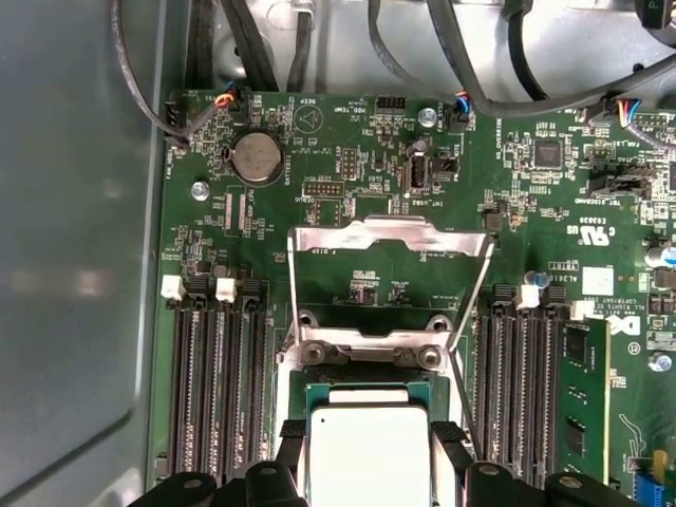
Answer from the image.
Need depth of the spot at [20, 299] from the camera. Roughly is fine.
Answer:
It's roughly 4 inches from the lens.
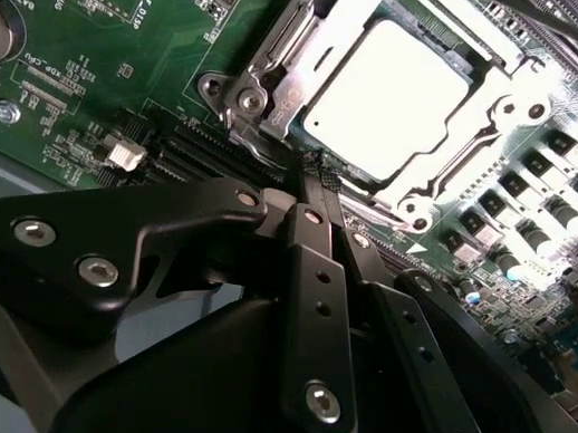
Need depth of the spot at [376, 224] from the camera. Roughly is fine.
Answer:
It's roughly 7 inches from the lens.
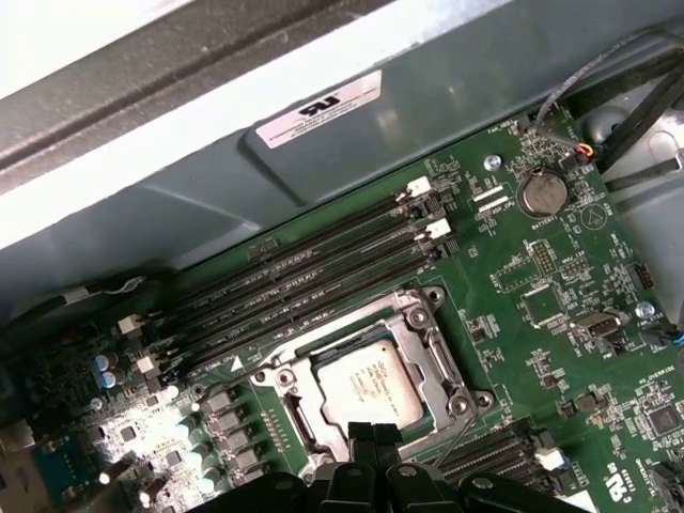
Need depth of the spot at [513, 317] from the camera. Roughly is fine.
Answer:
It's roughly 8 inches from the lens.
